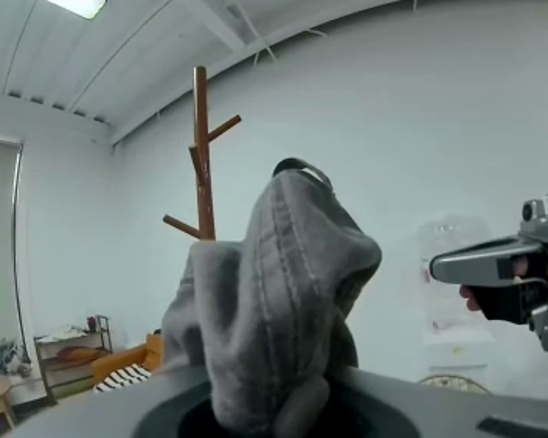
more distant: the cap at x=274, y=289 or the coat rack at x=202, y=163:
The coat rack
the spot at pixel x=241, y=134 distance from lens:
164.7 cm
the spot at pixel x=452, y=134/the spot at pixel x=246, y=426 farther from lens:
The spot at pixel x=452, y=134
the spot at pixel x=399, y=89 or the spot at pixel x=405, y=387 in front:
The spot at pixel x=405, y=387
